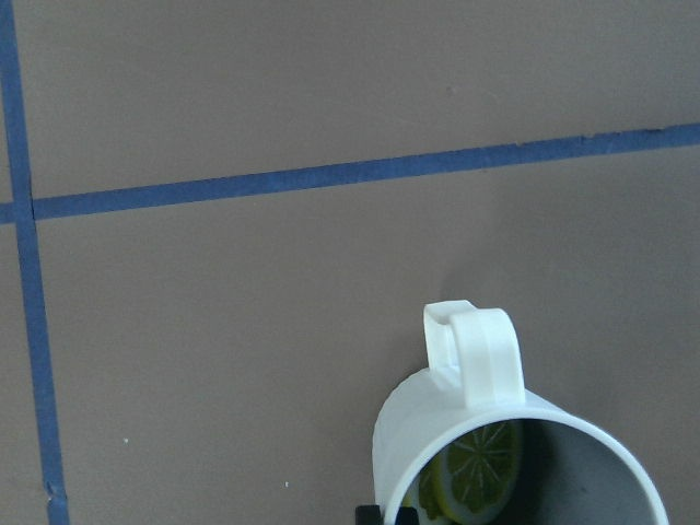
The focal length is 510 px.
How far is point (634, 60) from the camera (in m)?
0.24
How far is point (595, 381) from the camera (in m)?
0.24
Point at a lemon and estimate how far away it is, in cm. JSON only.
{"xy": [475, 469], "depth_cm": 21.5}
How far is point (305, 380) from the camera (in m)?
0.24
